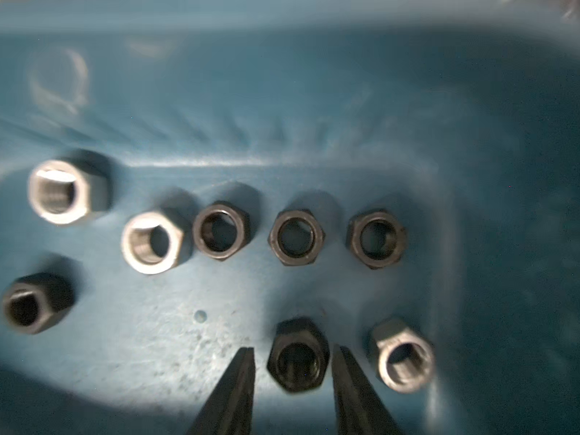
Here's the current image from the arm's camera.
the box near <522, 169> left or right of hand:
Right
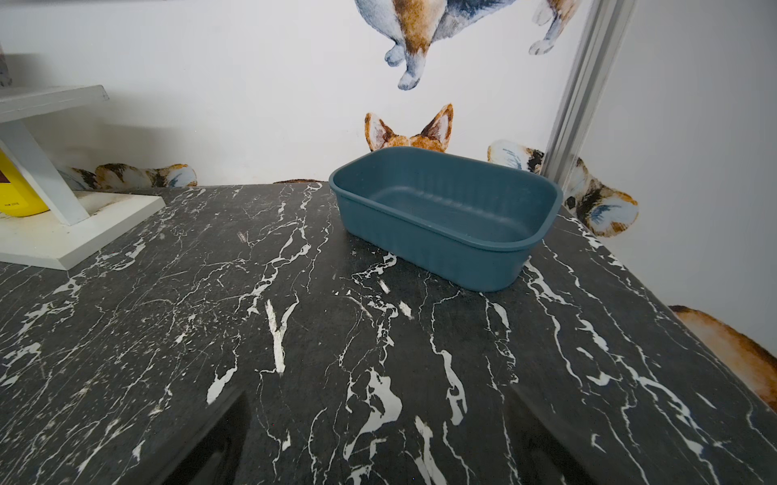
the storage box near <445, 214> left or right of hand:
Right
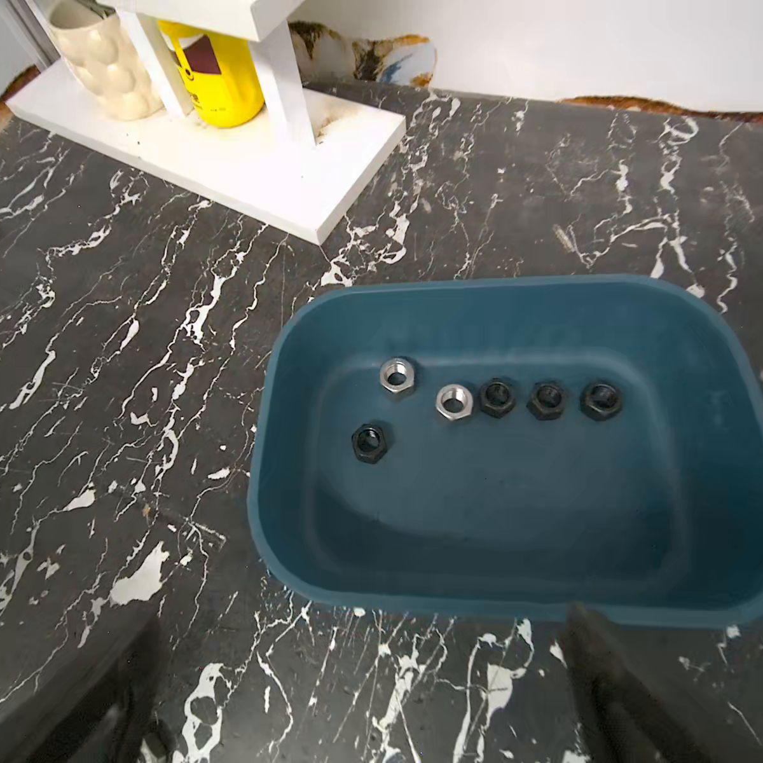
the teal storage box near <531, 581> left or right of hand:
Right
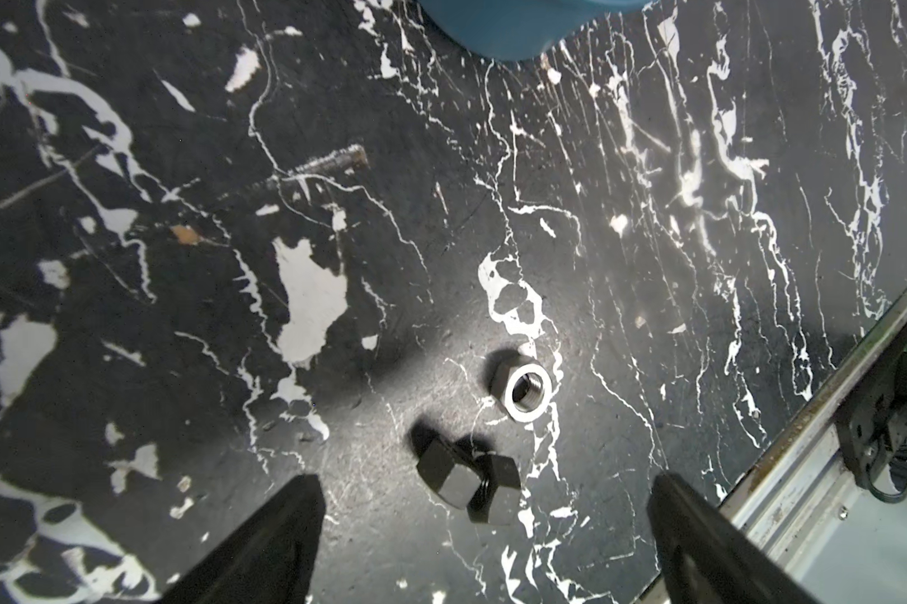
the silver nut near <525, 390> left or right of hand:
Right
